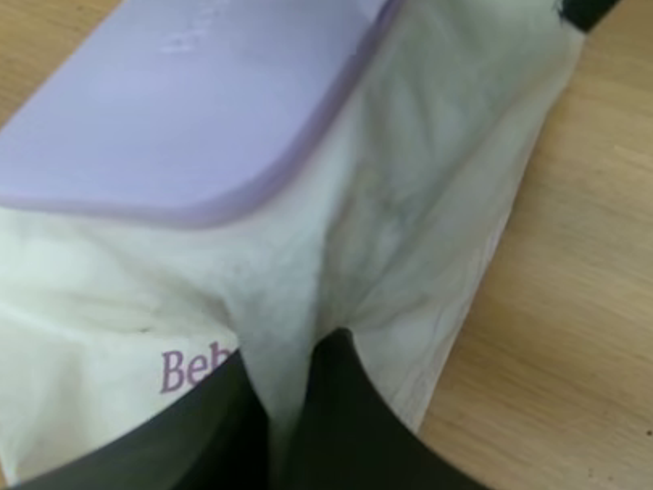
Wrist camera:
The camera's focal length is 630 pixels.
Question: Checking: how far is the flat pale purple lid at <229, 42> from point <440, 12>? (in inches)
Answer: 1.9 in

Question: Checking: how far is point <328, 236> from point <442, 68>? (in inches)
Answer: 1.9 in

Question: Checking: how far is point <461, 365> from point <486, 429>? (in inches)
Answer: 0.7 in

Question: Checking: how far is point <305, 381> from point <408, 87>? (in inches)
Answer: 2.4 in

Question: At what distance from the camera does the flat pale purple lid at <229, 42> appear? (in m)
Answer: 0.114 m

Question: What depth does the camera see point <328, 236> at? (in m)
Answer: 0.105 m

